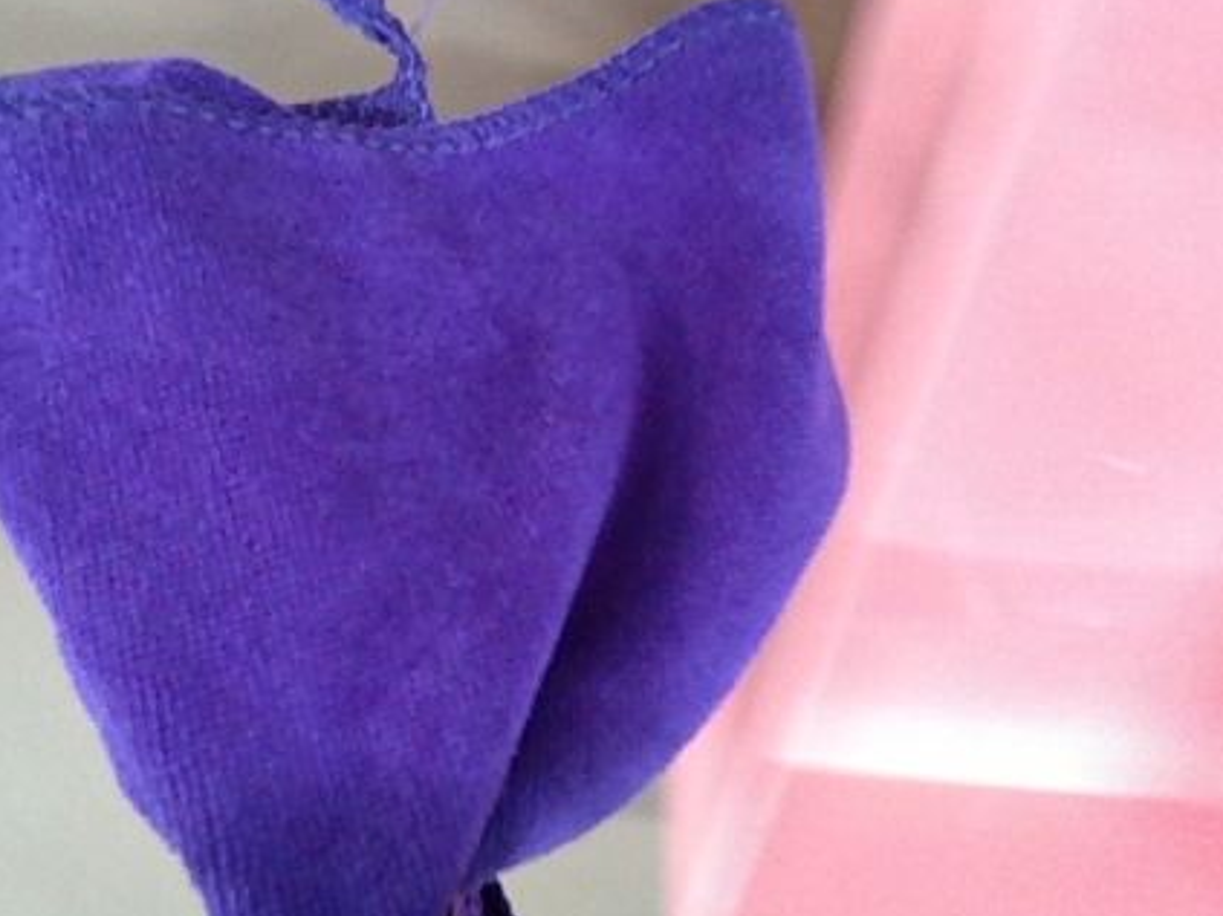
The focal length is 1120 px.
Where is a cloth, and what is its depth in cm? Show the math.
Location: (409, 446)
Opposite edges: (65, 658), (818, 246)
Apparent span = √((818 - 65)² + (658 - 246)²) = 858 px
True span ≈ 10.1 cm
Distance from the camera = focal length × true span / apparent span = 1120 × 10.1 / 858 = 13.2 cm
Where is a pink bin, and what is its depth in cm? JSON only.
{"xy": [1039, 778], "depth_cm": 41.3}
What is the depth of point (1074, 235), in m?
0.294
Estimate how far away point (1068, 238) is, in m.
0.294
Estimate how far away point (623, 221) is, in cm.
13.4
